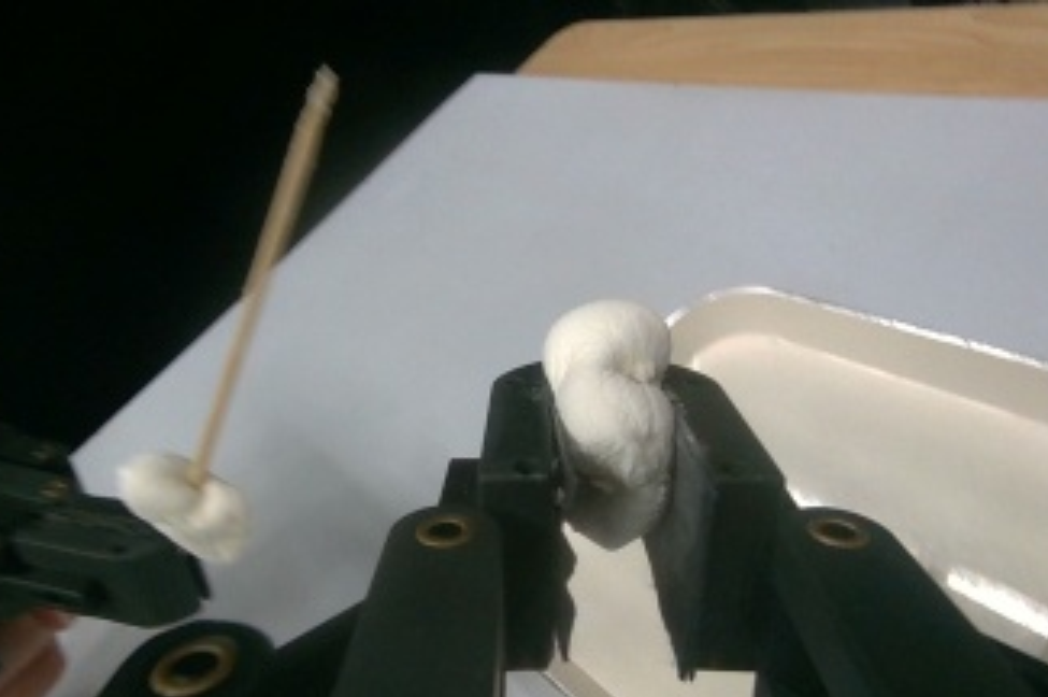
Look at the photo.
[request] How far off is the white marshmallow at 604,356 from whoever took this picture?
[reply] about 10.2 centimetres
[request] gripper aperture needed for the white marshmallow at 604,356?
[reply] about 1.5 centimetres
